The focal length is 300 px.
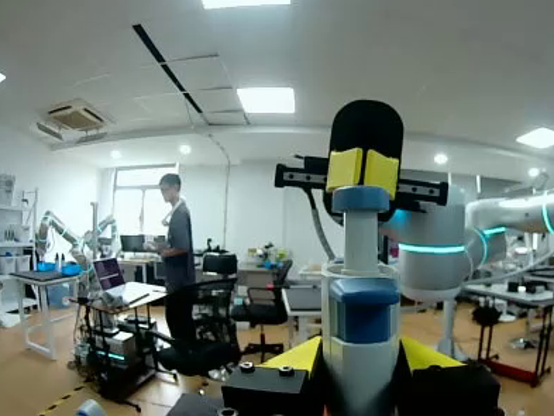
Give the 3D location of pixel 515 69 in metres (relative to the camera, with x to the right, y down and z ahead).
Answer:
(1.943, -1.287, 1.781)

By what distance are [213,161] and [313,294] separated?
3.902 m

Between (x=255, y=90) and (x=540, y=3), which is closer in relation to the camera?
(x=540, y=3)

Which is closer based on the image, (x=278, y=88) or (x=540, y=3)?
(x=540, y=3)

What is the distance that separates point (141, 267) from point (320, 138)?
3.765 m

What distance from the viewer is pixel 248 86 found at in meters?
2.879

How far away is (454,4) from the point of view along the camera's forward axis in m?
1.345

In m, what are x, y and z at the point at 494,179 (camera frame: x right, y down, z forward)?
(4.626, -0.702, 5.235)

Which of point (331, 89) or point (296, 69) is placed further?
point (331, 89)

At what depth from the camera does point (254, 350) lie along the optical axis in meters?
2.631

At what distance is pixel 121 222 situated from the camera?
560.5 centimetres

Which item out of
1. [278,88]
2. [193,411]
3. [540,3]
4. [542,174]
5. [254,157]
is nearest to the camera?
[193,411]

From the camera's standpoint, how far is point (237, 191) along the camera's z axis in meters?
5.399

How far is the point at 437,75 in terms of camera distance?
2.242 m

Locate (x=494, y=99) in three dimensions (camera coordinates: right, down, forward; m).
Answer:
(2.169, -1.214, 2.377)

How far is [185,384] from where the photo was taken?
2.056 m

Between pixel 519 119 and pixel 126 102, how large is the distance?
4656mm

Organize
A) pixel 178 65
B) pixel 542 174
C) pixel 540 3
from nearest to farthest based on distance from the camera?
pixel 540 3 < pixel 178 65 < pixel 542 174

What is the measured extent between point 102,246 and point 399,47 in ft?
14.343

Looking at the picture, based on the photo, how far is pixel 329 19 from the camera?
1.777m

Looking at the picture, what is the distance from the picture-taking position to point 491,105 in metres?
2.502

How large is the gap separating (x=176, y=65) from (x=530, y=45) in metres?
2.940

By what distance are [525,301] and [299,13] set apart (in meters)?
2.579
